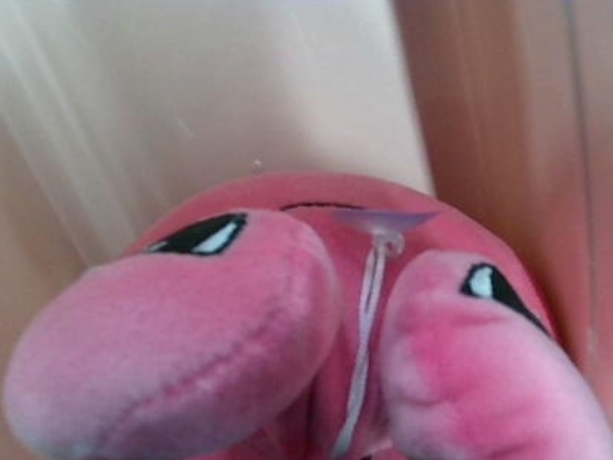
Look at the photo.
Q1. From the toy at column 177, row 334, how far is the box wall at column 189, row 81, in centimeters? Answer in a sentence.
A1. The Euclidean distance from the toy at column 177, row 334 to the box wall at column 189, row 81 measures 16.5 cm.

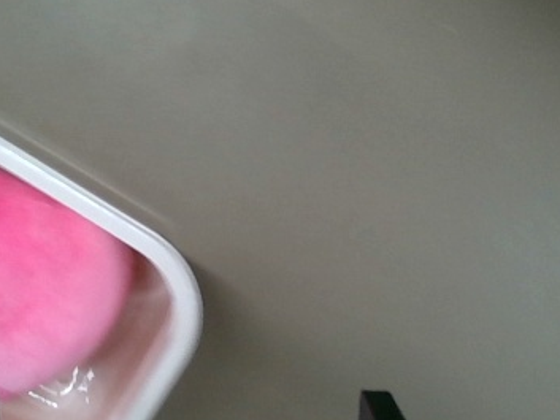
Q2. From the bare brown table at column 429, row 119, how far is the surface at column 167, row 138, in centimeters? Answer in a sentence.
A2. The Euclidean distance from the bare brown table at column 429, row 119 to the surface at column 167, row 138 measures 21.7 cm.

